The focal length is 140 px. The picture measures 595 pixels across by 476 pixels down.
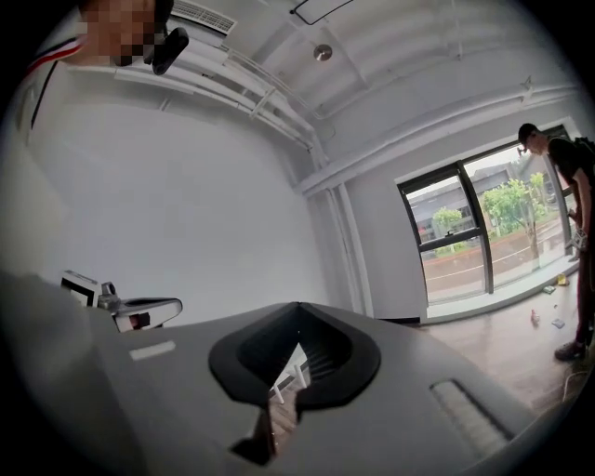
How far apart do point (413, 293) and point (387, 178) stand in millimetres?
1353

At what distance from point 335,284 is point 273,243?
43.15 inches

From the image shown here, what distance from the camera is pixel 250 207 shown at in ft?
3.926

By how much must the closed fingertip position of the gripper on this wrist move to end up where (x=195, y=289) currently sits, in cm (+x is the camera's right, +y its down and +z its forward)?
(-63.9, 28.4, 60.5)

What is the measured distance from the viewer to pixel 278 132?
6.279 ft

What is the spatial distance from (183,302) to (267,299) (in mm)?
612

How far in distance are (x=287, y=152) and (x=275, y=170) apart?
1.826 ft

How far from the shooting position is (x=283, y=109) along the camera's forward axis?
1210mm

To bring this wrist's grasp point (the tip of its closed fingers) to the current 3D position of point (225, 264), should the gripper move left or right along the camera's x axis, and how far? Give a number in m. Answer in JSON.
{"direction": "left", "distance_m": 0.522}

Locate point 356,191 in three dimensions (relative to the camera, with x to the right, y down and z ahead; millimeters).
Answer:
(699, -540, 1656)

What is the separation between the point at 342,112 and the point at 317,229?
1727 mm

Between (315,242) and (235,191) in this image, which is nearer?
(235,191)

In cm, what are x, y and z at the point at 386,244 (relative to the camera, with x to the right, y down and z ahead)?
(97.9, 11.6, 146.3)

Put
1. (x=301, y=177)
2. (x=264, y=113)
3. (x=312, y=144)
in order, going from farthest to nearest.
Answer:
(x=301, y=177) → (x=312, y=144) → (x=264, y=113)

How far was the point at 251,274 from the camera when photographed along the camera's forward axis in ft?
3.380

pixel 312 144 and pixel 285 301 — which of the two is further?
pixel 312 144

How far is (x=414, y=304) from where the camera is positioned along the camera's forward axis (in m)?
1.247

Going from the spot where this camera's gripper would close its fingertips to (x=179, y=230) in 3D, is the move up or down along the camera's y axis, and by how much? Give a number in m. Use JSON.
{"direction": "up", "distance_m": 0.083}

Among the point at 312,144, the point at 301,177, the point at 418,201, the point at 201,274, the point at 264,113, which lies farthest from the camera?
the point at 301,177

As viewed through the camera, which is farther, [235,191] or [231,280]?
[235,191]

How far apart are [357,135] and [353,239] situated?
4.334ft

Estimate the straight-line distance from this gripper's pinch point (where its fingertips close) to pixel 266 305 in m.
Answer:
1.100

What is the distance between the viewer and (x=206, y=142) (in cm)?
99.1

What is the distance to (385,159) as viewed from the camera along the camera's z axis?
1281mm

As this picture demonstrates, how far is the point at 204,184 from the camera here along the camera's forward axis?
91.8 centimetres

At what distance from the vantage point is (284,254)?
1.344 m

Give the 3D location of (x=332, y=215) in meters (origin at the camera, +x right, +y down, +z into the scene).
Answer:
(0.399, -0.250, 1.743)
